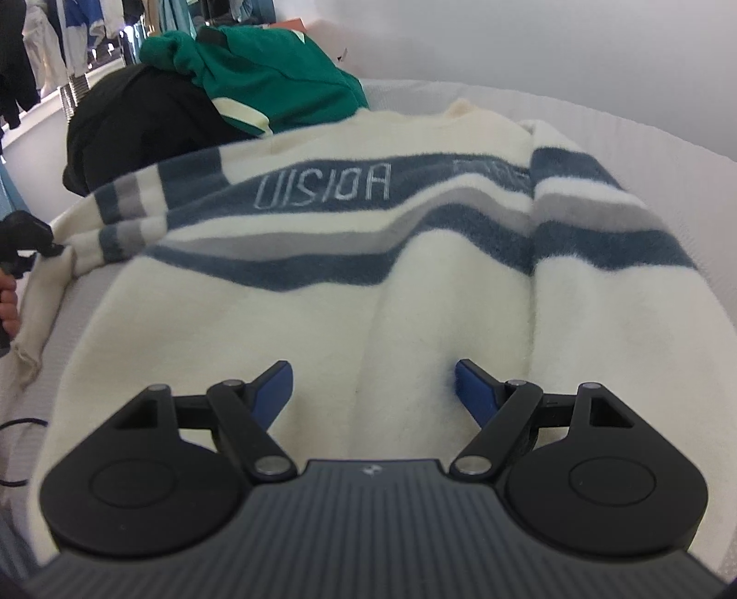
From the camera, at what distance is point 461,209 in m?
0.218

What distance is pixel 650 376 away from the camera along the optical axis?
0.454 feet

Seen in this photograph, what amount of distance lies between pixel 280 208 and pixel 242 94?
27.5 cm

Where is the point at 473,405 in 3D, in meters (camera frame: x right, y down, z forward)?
(0.033, 0.039, 0.108)

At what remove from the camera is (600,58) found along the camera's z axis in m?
0.896

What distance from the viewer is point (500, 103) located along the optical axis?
496 millimetres

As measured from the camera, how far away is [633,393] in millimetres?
135

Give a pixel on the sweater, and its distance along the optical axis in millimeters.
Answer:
[414, 286], 173 millimeters

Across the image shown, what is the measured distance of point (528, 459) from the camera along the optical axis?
5.6 centimetres

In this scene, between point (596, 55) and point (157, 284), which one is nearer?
point (157, 284)

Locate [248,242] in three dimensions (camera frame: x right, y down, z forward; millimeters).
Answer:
(-95, -34, 238)

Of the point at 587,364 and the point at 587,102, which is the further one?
the point at 587,102

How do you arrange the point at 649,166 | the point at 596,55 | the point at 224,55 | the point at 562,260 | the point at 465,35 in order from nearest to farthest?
1. the point at 562,260
2. the point at 649,166
3. the point at 224,55
4. the point at 596,55
5. the point at 465,35

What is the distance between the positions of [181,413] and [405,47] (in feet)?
6.008

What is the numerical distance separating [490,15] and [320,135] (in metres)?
1.315

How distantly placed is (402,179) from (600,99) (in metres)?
1.347

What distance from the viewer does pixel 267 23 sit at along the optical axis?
5.474 ft

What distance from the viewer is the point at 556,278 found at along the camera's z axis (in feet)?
0.607
